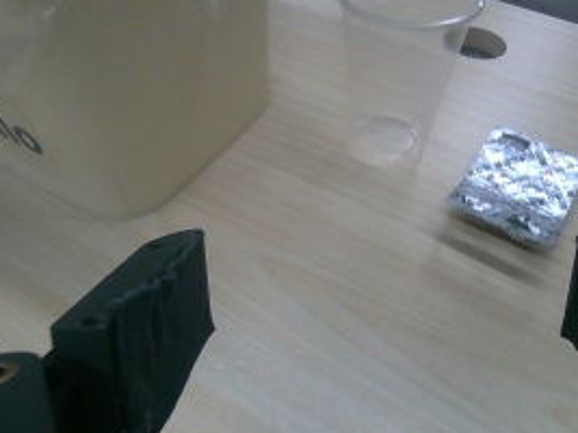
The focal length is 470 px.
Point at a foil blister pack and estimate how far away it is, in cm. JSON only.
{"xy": [518, 185], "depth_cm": 26.2}
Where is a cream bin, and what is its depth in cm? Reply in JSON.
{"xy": [102, 89], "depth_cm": 18.6}
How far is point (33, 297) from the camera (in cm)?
21.6
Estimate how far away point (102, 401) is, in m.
0.06
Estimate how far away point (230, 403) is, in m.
0.19
